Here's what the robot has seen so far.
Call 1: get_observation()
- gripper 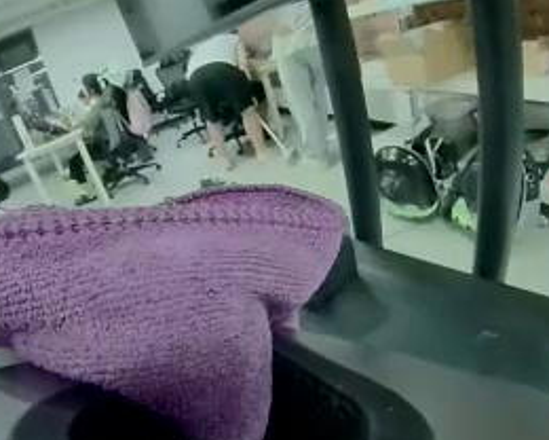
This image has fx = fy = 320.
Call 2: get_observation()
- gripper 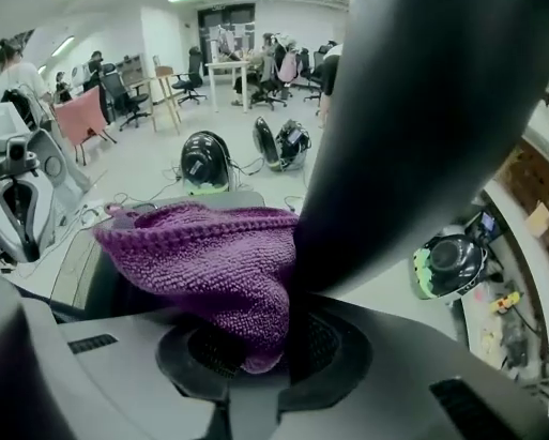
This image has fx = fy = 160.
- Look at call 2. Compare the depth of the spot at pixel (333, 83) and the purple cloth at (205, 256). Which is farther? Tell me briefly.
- Farther: the spot at pixel (333, 83)
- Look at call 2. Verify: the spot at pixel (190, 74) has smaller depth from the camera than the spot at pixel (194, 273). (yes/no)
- no
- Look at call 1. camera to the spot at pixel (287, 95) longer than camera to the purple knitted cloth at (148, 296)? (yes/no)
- yes
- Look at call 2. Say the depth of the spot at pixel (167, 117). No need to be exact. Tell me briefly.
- Roughly 2162 millimeters.
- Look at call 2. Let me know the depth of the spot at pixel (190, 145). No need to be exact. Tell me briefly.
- 823 millimeters from the camera.
